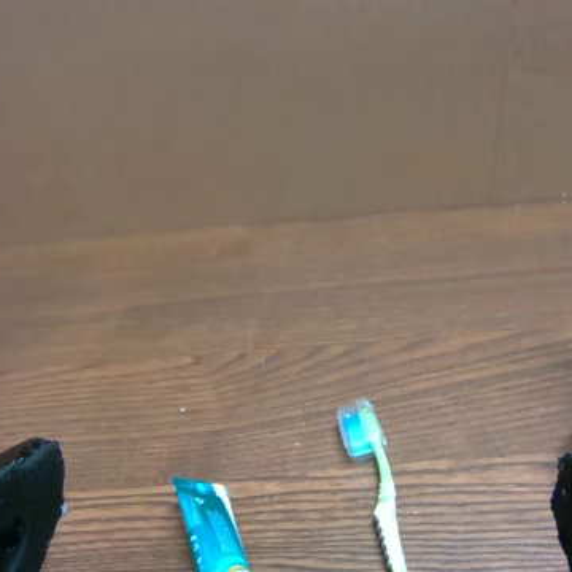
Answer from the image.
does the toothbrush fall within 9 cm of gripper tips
no
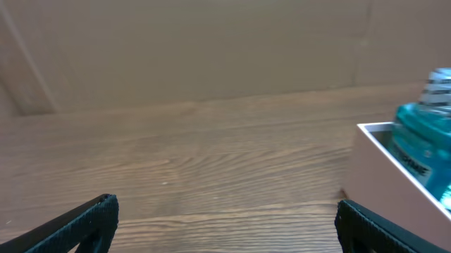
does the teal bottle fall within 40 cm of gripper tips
yes
